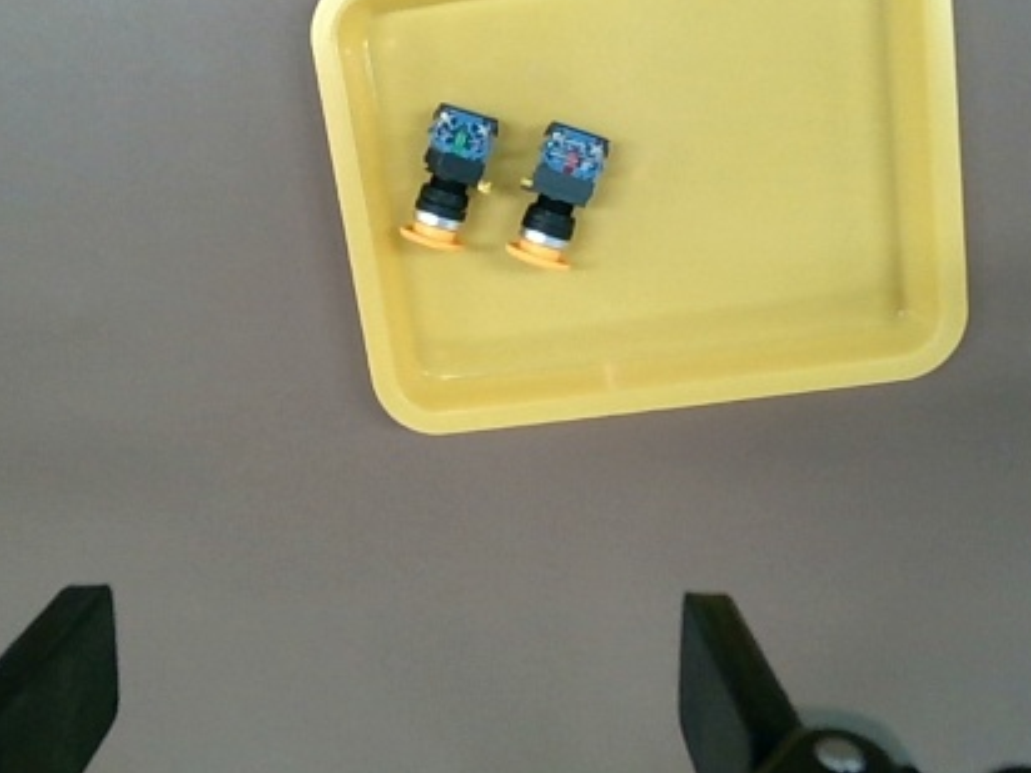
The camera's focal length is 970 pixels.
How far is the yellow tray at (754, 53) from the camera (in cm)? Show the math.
Physical size ~ 33.3 cm
Edge pixels: (343, 215), (957, 121)
Apparent size = sqrt((957 - 343)**2 + (215 - 121)**2) = 621 px
Depth = focal length * physical size / apparent size = 970 * 33.3 / 621 = 52.0 cm
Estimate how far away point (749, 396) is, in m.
0.546
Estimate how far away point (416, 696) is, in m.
0.635
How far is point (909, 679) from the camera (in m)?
0.605
